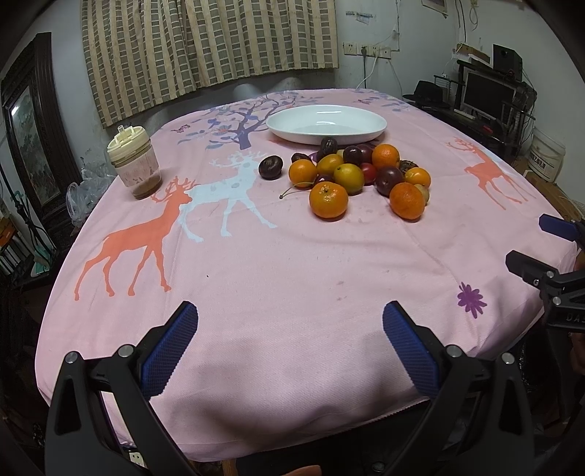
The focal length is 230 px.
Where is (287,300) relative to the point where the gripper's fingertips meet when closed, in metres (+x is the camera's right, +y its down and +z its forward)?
(-0.002, 0.013, 0.045)

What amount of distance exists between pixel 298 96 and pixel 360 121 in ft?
1.266

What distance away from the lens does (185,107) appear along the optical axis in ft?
3.378

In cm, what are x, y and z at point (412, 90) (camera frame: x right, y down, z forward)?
(85.4, -104.9, 113.2)

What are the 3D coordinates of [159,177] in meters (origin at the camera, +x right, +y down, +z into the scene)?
(-0.243, -0.118, 0.360)

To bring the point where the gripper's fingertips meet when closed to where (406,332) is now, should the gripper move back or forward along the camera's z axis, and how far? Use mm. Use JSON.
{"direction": "back", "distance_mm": 49}

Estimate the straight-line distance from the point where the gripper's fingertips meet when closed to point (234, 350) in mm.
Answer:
63

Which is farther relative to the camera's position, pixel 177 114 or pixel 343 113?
pixel 177 114

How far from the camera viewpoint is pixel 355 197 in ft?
0.865

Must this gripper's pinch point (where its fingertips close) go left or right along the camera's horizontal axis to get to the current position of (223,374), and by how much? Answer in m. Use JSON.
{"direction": "left", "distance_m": 0.046}

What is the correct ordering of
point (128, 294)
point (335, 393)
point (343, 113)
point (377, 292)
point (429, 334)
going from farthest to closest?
point (343, 113) > point (128, 294) > point (377, 292) > point (335, 393) > point (429, 334)

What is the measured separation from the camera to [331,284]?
18.1 cm

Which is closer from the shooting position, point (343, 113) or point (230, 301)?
point (230, 301)

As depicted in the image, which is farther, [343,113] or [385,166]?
[343,113]

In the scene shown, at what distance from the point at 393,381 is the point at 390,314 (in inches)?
2.27

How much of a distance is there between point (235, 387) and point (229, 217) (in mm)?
192

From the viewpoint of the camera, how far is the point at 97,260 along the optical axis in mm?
235

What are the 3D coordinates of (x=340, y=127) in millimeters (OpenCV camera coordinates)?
(111, -247, 440)

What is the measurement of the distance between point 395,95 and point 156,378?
5.546 feet

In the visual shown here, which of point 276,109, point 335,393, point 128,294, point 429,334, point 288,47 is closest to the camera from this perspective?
point 429,334

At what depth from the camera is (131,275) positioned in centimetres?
21.2

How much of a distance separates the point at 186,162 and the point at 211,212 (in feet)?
0.674

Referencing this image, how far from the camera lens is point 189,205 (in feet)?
0.962

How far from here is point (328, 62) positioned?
0.913m

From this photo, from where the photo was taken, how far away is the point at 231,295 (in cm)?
18.7

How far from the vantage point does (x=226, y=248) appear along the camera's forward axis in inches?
8.96

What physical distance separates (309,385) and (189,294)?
131mm
